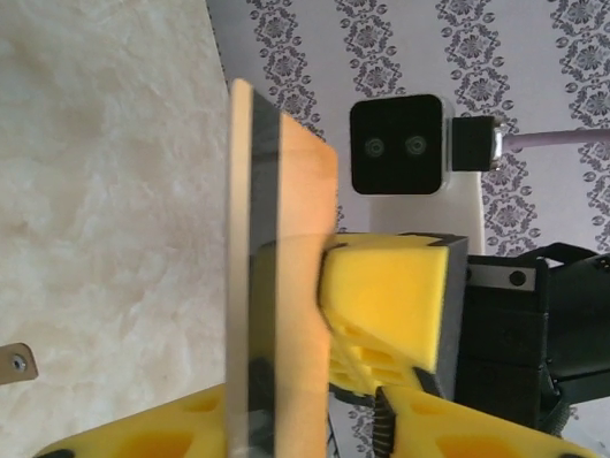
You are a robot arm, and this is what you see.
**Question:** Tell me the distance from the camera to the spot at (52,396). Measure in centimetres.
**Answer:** 29.6 centimeters

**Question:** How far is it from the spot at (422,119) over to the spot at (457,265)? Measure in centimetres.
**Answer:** 7.5 centimeters

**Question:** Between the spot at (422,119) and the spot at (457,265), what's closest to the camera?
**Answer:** The spot at (457,265)

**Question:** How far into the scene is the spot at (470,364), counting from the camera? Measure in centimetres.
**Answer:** 16.2 centimeters

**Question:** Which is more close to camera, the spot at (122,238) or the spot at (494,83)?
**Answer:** The spot at (122,238)

